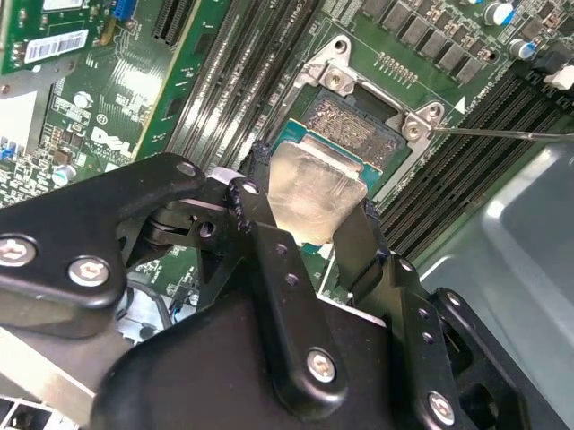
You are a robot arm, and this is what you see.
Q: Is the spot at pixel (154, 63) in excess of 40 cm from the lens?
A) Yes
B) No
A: B) No
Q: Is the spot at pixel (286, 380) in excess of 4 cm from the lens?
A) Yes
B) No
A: A) Yes
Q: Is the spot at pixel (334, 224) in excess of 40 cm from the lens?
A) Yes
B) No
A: B) No
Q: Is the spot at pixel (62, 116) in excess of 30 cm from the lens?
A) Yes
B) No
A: B) No
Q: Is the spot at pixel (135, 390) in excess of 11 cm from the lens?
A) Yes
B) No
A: B) No
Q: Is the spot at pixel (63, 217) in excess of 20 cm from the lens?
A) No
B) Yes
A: A) No
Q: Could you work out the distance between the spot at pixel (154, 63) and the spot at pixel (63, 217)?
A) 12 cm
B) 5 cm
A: A) 12 cm
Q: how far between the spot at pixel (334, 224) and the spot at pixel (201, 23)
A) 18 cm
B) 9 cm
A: B) 9 cm
